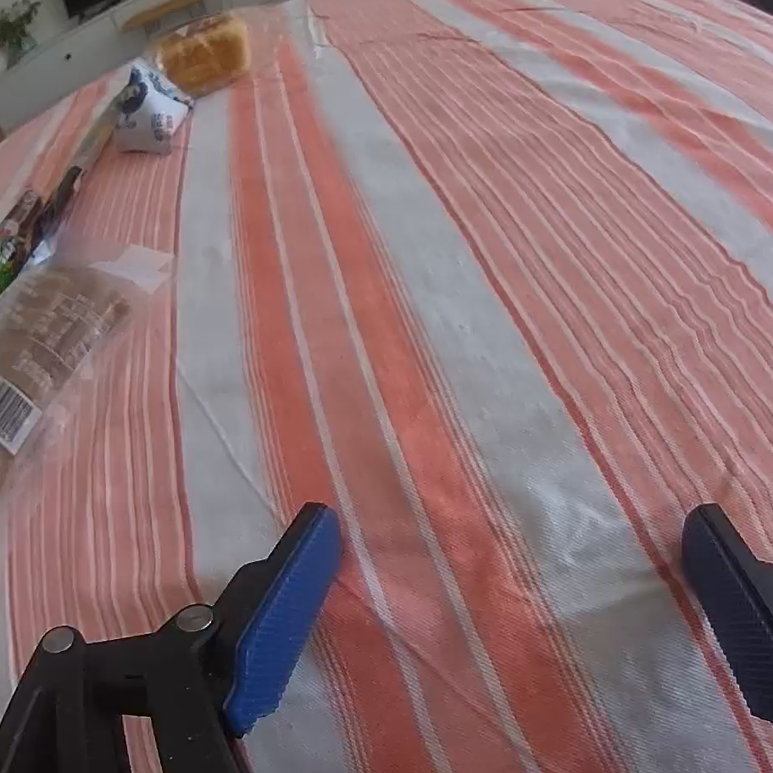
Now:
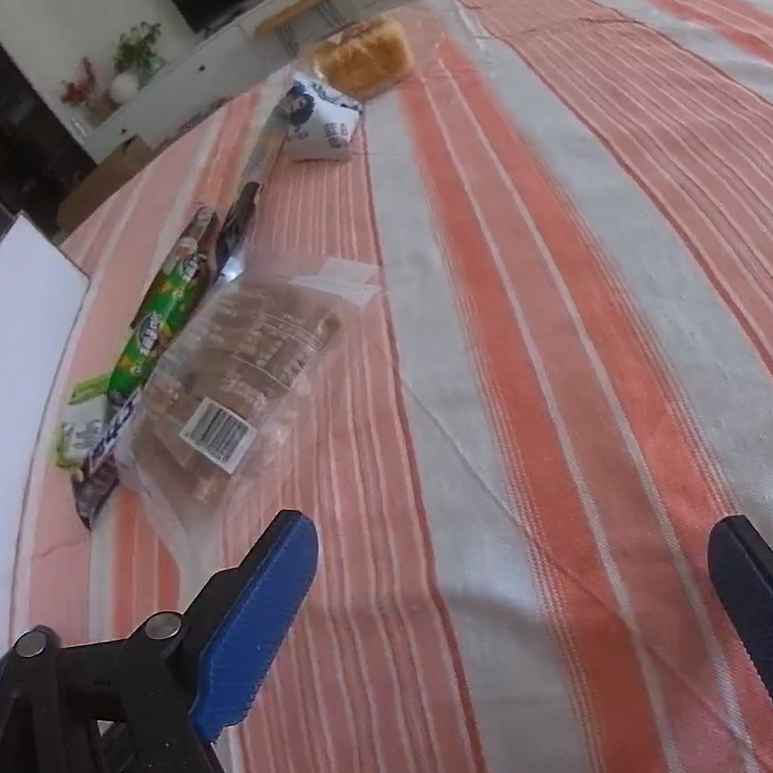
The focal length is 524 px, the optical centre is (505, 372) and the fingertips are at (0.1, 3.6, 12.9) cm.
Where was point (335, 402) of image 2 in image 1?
[115, 387]
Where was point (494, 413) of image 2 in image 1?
[258, 401]
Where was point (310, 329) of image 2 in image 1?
[100, 312]
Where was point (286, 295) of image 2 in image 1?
[85, 279]
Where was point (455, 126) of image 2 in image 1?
[272, 127]
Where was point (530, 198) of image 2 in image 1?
[325, 197]
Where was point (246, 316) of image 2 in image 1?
[45, 296]
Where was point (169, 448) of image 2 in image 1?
out of view
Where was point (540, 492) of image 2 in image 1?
[296, 482]
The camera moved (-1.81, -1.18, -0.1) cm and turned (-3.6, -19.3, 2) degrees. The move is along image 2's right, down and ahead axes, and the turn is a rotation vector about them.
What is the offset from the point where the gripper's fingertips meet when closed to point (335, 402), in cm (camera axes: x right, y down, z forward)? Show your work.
Match in image 1: (115, 387)
Lens distortion: too large to triangulate
Depth by eye ~ 18.4 cm
Right of the camera ~ -6.2 cm
Down from the camera ~ 1.1 cm
From the fingertips = (right, down, depth) - fingertips = (-6.2, 1.1, 18.4) - (0.1, 3.6, 12.9) = (-6.3, -2.5, 5.5) cm
Between the fingers? no
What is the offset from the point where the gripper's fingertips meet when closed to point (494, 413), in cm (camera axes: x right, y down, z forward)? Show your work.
Match in image 1: (258, 401)
Lens distortion: too large to triangulate
Depth by eye ~ 15.9 cm
Right of the camera = (x - centre x) * depth / focal length = (494 - 505) * 15.9 / 524 = -0.3 cm
Down from the camera = (y - centre y) * depth / focal length = (413 - 372) * 15.9 / 524 = 1.2 cm
From the fingertips = (right, down, depth) - fingertips = (-0.3, 1.2, 15.9) - (0.1, 3.6, 12.9) = (-0.4, -2.4, 3.0) cm
Between the fingers? no
